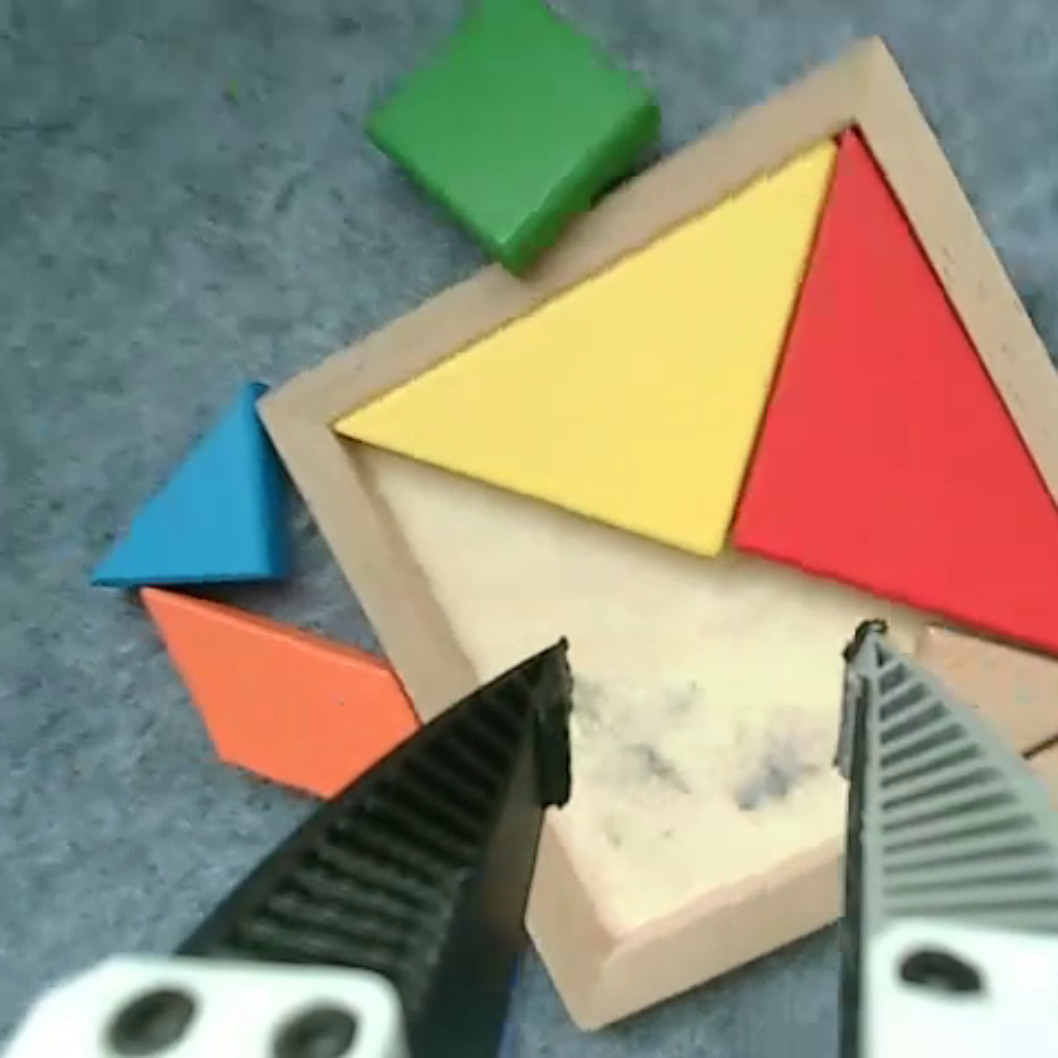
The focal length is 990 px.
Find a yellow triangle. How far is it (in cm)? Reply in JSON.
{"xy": [613, 402], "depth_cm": 16.5}
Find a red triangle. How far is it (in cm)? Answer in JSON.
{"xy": [898, 486], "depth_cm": 16.1}
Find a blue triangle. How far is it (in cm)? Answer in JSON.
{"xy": [212, 527], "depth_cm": 17.5}
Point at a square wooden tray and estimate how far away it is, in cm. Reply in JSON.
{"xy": [613, 970], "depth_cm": 17.1}
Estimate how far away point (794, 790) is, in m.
0.173
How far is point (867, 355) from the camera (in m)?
0.160
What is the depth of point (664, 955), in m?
0.170
